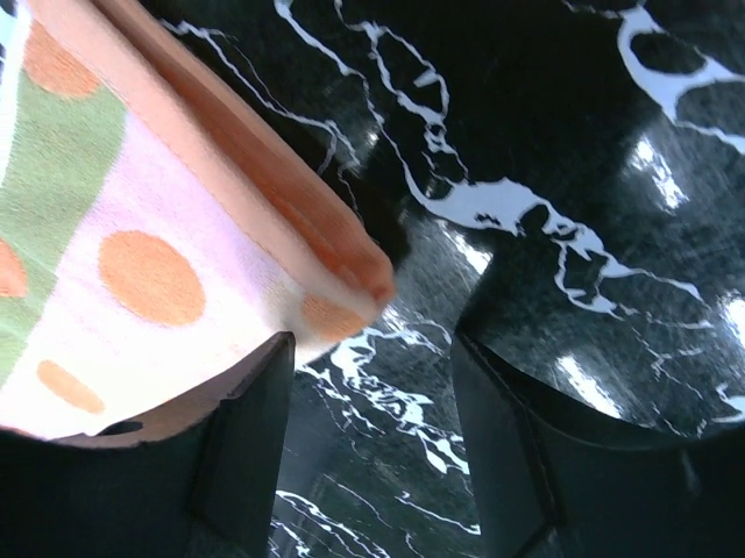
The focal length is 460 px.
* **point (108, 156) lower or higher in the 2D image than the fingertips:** higher
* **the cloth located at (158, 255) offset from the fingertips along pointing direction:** 0.028 m
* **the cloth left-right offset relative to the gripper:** left 0.074 m
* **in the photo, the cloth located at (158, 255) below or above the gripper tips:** above
